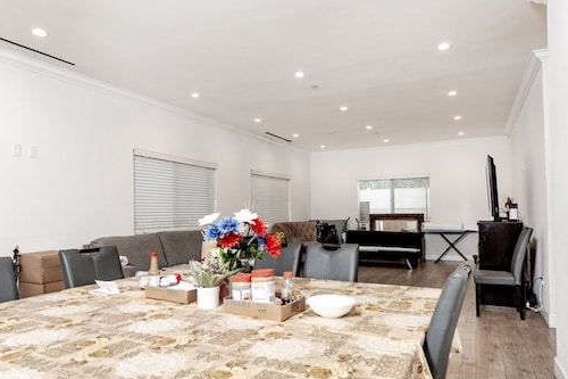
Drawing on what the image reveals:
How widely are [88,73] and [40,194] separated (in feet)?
4.37

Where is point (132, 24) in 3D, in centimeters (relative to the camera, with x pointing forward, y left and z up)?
(301, 116, 126)

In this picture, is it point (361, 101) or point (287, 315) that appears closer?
point (287, 315)

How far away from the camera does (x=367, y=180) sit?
8.95 m

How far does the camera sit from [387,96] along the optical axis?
487 centimetres

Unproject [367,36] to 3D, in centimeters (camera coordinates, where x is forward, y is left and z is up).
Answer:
(324, -71, 128)

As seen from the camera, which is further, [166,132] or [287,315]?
[166,132]

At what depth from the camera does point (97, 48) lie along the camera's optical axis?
3452 mm

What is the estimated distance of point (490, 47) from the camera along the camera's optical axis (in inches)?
135

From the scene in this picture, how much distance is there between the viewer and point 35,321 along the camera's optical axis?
4.97ft

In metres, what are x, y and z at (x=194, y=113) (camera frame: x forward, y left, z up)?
(5.66, 1.30, 1.11)

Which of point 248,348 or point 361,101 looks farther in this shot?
point 361,101

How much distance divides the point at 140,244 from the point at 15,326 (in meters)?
3.06

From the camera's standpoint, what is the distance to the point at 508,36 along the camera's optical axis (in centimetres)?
322

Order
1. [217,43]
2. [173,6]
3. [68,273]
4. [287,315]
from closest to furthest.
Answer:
[287,315] → [68,273] → [173,6] → [217,43]

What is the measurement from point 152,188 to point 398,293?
13.0 ft

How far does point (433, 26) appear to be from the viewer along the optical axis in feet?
10.0

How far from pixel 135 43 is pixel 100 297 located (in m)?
2.32

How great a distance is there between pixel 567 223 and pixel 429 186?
6.30 metres

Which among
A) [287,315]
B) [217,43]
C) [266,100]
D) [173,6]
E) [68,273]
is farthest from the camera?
[266,100]

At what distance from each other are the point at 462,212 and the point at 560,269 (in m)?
5.83

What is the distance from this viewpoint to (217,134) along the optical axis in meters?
6.26

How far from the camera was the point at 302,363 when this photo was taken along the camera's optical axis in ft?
3.39
